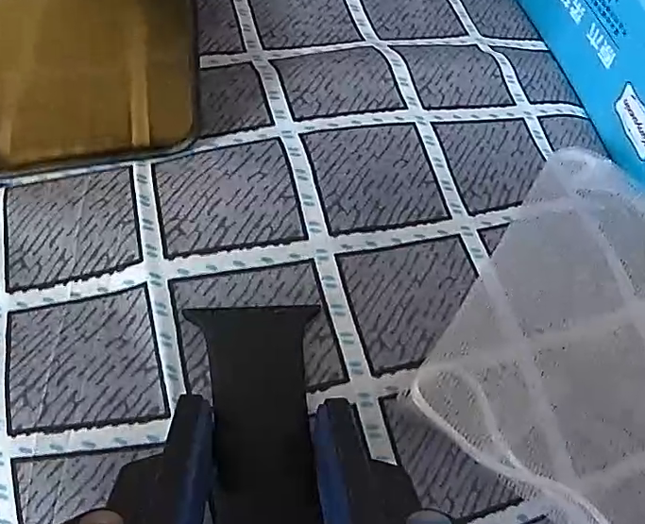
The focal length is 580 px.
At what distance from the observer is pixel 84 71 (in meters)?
0.12

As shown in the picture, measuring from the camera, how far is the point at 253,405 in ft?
0.41

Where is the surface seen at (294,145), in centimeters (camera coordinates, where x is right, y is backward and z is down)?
(-0.8, -16.3, -3.3)

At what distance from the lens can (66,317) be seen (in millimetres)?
129

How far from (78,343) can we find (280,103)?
9.3 cm

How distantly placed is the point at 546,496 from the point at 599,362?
0.04m

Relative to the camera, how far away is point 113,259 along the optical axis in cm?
13.8

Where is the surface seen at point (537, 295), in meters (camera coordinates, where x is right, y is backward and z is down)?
(0.059, -0.151, 0.009)

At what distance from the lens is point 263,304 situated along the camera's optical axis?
0.14 metres

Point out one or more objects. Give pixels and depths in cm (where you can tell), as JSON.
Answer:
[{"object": "translucent white mesh pouch", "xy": [582, 358]}, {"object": "black strap", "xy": [257, 379], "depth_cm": 12.7}, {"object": "dark tin box", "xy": [52, 10], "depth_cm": 10.7}]

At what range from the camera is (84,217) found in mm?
141

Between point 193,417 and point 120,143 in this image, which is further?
point 120,143

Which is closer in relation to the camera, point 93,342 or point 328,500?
point 328,500

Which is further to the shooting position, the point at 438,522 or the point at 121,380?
the point at 121,380

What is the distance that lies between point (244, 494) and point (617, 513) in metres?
0.09

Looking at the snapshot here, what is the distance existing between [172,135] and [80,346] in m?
0.06

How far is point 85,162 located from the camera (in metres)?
0.15

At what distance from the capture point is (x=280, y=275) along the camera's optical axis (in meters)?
0.14
